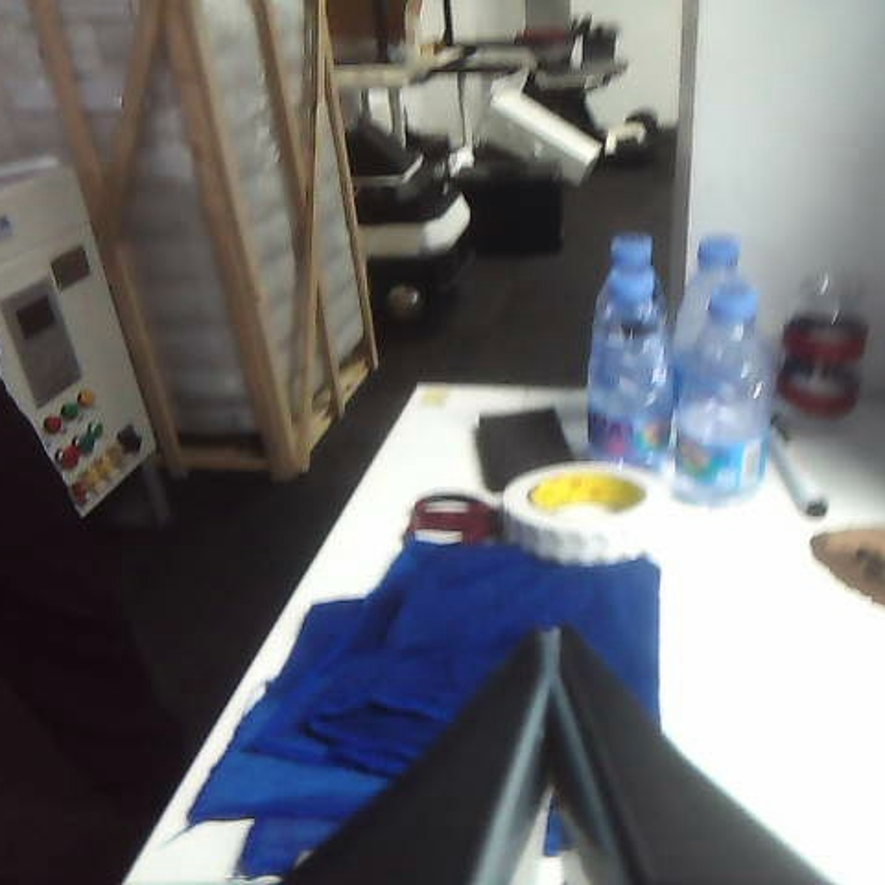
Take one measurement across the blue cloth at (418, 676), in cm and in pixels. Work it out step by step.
Actual span ≈ 26.6 cm
Edges: (220, 758), (658, 578)
Span in the image = √((658 − 220)² + (758 − 578)²) = 474 px
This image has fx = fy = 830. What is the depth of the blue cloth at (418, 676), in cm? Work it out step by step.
Distance = focal length × actual span ÷ span in the image = 830 × 26.6 ÷ 474 = 46.6 cm
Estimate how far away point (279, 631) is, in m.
0.515
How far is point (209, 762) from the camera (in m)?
0.425
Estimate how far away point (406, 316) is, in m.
2.521
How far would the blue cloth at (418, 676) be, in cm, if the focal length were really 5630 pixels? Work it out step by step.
Distance = focal length × actual span ÷ span in the image = 5630 × 26.6 ÷ 474 = 315.9 cm
